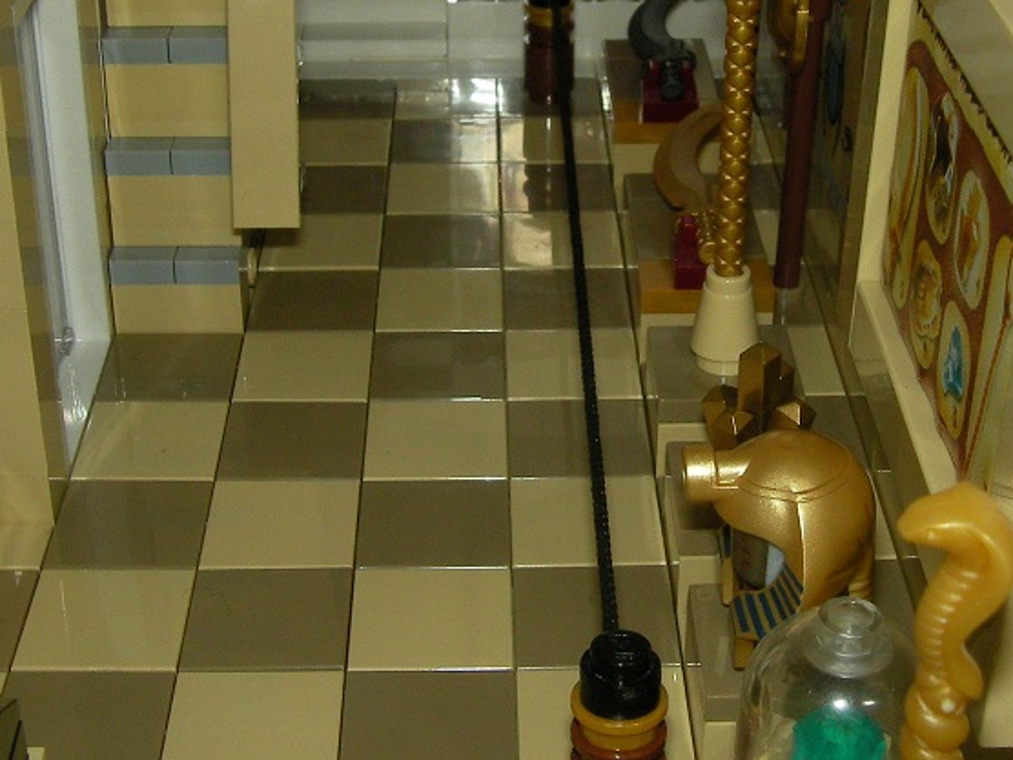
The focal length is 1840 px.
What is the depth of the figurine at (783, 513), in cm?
16.1
